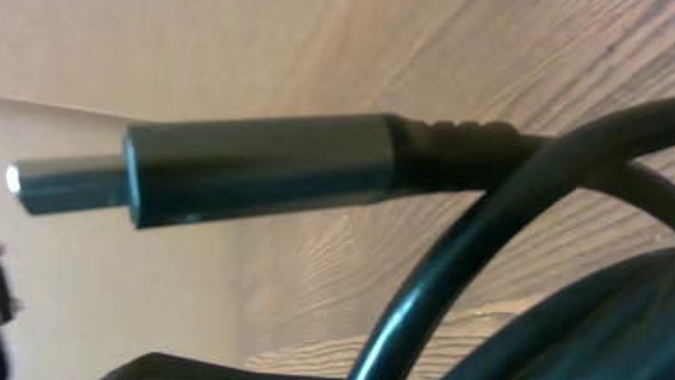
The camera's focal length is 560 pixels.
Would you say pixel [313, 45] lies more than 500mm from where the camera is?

Yep.

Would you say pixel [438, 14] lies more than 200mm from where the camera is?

Yep.

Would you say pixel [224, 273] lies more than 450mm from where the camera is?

Yep.

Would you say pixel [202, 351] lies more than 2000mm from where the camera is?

Nope.

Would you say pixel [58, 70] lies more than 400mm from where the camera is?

Yep.

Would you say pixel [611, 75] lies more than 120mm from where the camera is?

Yep.

